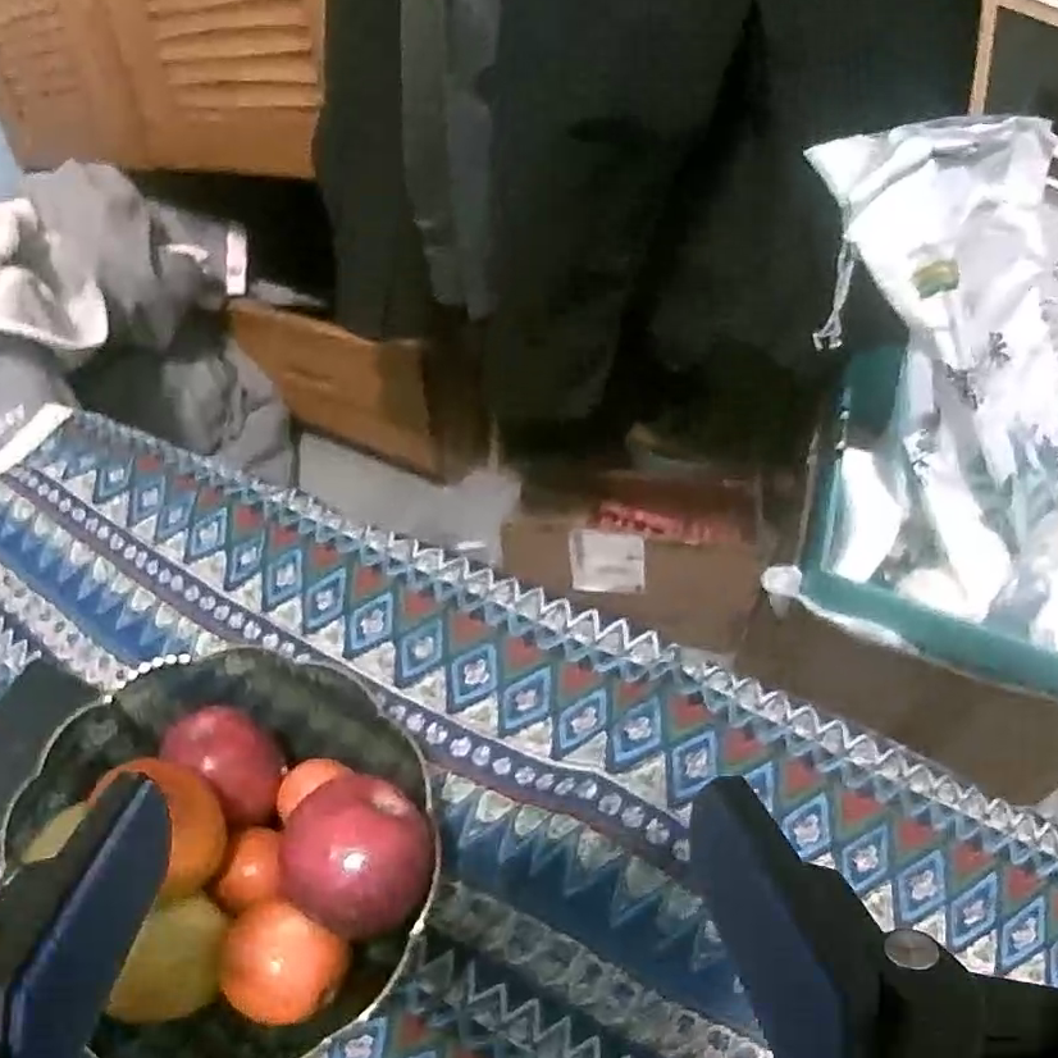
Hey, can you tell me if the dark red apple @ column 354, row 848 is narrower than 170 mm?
yes
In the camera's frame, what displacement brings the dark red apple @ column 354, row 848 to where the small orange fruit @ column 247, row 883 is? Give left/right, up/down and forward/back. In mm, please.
55 mm left / 31 mm down / 31 mm forward
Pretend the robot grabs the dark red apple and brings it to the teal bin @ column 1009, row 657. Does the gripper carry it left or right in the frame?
right
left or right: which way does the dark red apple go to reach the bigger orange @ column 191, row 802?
left
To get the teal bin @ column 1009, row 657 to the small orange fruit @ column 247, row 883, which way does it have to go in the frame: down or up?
down
